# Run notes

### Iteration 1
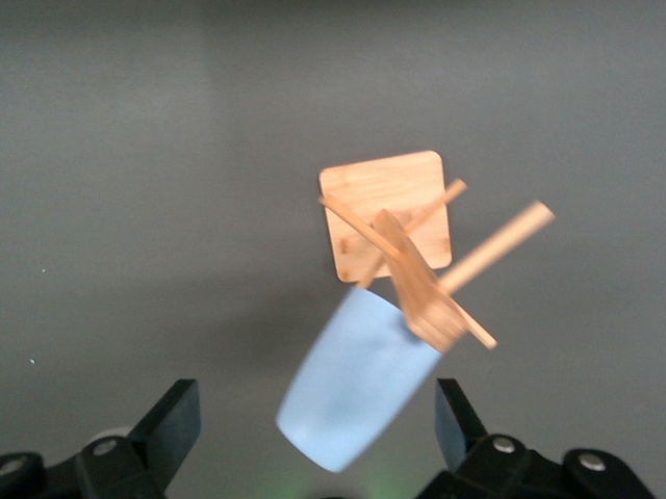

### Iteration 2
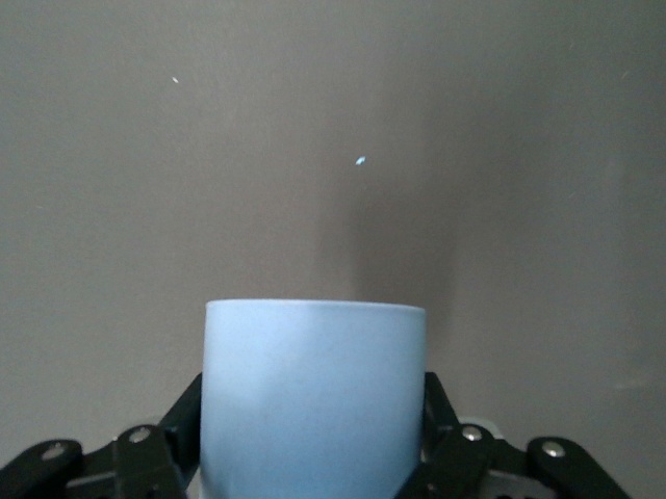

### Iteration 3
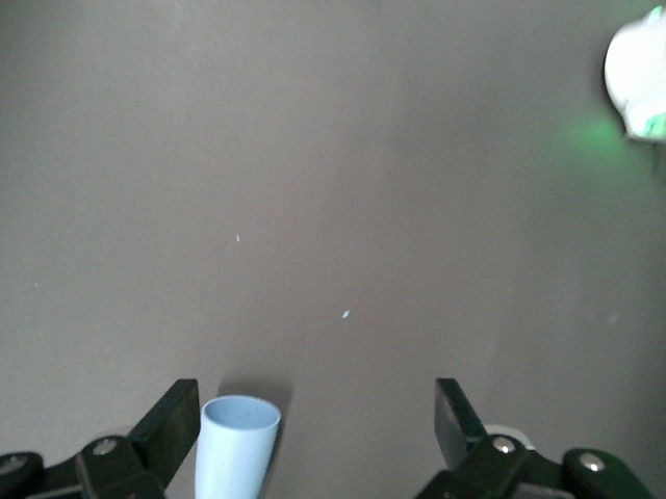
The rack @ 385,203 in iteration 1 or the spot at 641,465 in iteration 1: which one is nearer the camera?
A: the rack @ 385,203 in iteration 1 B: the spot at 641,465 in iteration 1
A

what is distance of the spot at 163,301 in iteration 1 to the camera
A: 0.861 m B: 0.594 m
B

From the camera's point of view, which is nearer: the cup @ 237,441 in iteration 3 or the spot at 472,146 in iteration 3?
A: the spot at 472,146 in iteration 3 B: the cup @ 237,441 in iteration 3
B

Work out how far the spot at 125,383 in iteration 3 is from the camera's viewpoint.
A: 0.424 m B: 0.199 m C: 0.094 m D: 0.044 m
A

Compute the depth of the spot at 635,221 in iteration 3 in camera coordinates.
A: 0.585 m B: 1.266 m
A

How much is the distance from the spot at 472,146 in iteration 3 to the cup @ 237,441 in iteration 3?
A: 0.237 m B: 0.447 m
B

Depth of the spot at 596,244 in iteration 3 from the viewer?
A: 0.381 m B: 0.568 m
B

